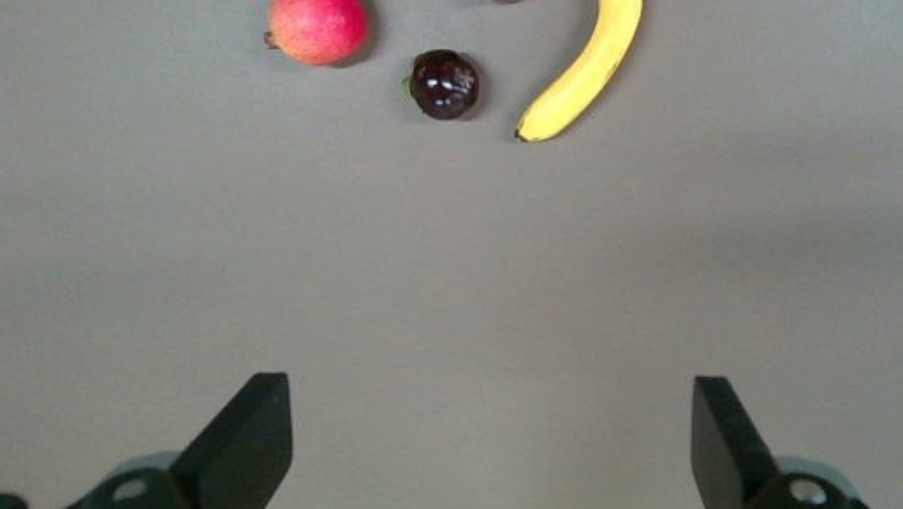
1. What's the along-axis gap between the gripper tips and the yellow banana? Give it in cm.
Around 42.9 cm forward.
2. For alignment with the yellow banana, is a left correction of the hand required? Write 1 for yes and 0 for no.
0
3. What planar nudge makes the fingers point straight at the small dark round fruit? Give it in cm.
6.5 cm left and 8.6 cm up in the gripper frame.
